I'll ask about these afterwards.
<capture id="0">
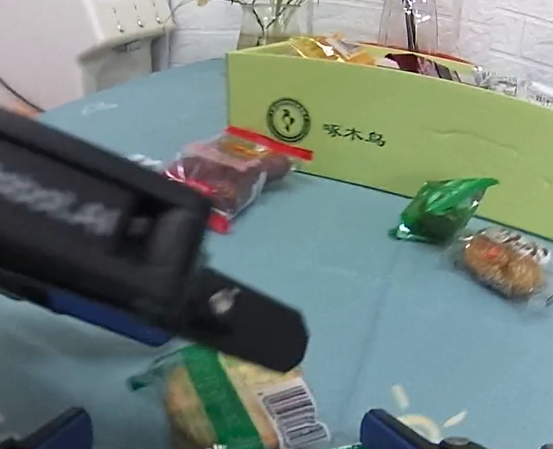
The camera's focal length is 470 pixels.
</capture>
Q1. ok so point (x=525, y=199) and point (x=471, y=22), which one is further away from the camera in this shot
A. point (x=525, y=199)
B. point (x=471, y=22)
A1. B

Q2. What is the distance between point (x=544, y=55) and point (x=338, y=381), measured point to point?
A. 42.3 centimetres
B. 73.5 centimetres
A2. B

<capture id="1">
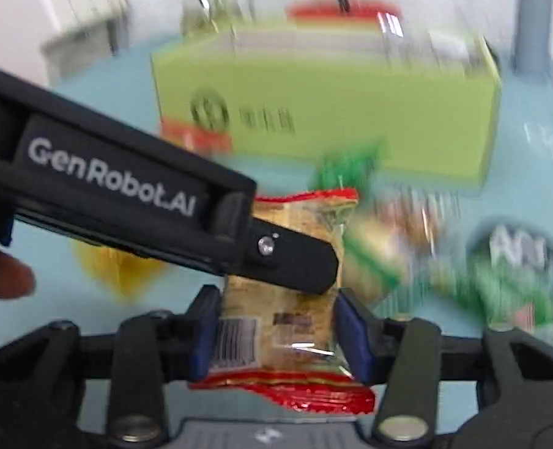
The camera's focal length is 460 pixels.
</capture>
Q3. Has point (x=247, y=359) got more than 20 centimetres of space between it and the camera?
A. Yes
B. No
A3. B

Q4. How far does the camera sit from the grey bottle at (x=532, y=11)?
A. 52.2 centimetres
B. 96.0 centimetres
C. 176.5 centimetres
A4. A

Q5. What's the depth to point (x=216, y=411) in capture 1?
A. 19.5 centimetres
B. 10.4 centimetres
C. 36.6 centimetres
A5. A

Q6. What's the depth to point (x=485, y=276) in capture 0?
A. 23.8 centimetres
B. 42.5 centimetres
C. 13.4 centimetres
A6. A

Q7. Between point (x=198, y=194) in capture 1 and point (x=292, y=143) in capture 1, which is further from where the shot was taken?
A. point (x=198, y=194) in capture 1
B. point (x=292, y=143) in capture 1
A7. B

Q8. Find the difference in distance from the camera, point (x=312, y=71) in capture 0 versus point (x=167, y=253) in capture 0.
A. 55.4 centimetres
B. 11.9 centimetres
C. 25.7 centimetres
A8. C

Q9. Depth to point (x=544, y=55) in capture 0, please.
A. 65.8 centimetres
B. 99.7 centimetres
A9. A

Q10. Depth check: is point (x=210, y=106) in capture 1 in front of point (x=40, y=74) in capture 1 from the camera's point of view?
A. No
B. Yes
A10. B

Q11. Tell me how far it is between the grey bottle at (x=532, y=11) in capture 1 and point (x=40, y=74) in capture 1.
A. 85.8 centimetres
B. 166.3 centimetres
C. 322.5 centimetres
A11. A

